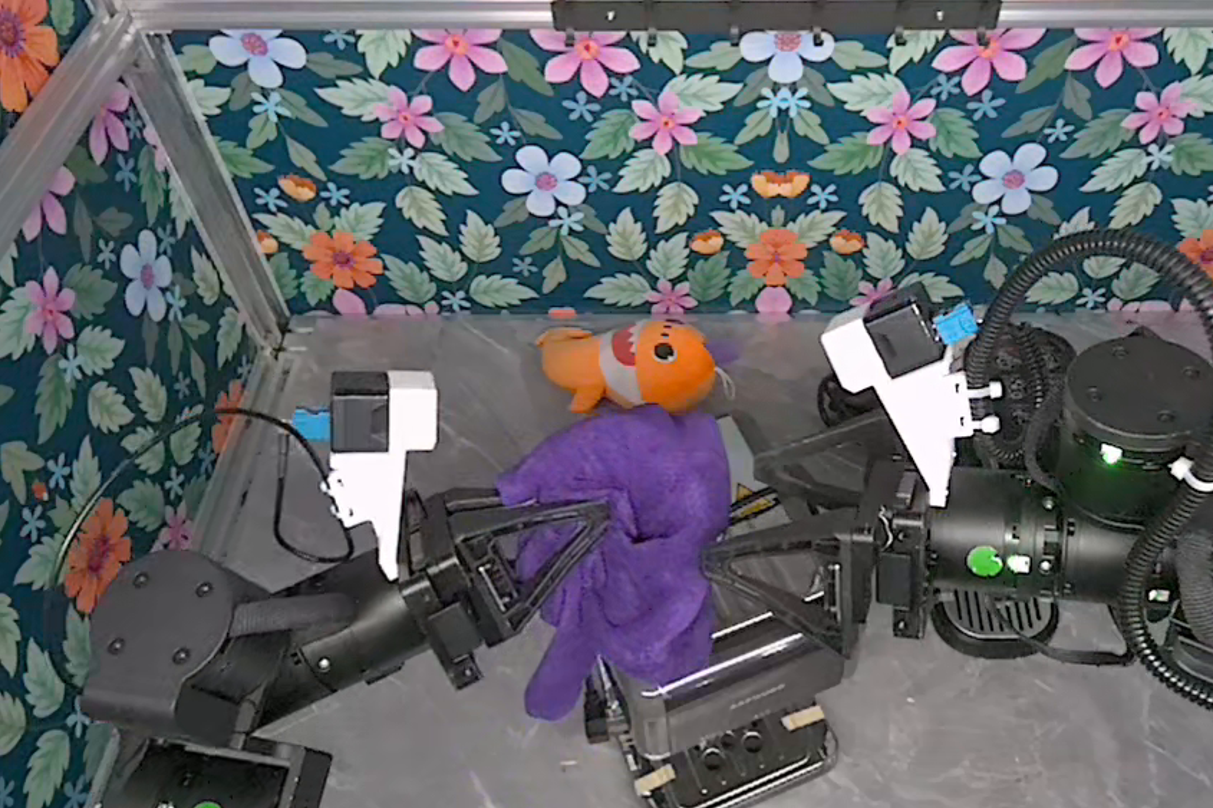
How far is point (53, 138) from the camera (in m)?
0.853
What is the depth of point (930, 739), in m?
0.917
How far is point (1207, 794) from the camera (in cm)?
88.2
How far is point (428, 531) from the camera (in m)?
0.491
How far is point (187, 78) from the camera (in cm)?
102.1
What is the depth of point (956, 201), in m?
1.143
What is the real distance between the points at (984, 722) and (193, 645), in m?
0.701
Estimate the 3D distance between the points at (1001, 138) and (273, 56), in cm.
72.3
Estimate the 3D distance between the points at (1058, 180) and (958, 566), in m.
0.776
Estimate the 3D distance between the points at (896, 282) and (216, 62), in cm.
74.6
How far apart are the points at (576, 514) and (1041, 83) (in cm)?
74.5
